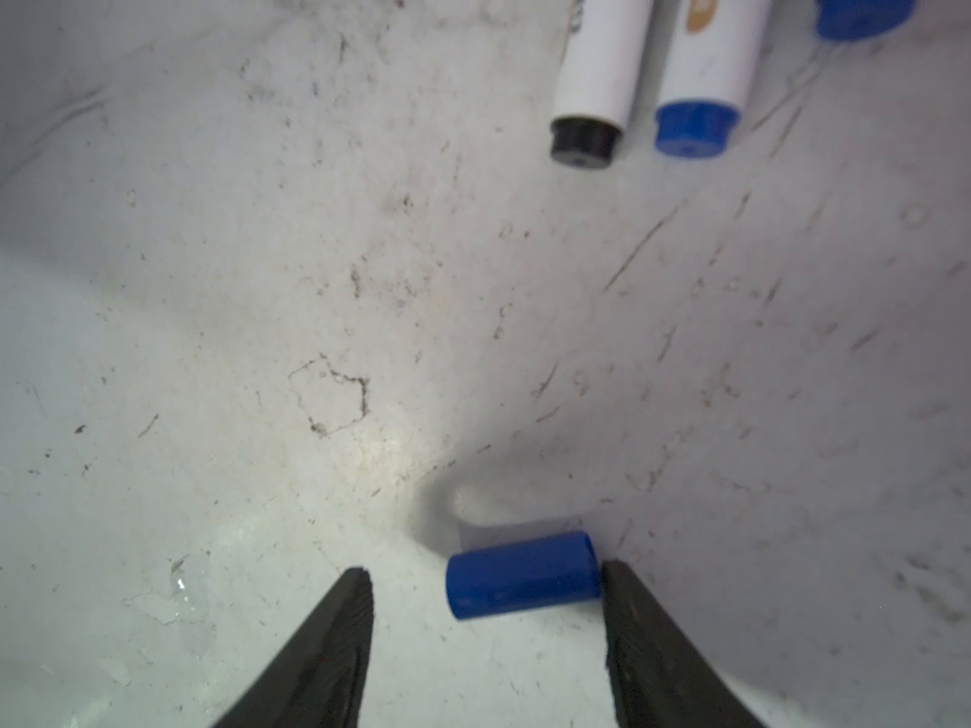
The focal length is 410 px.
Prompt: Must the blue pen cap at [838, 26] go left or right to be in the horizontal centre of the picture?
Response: Left

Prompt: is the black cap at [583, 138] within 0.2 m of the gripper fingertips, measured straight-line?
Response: Yes

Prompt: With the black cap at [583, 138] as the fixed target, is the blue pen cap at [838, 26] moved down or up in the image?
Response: Down

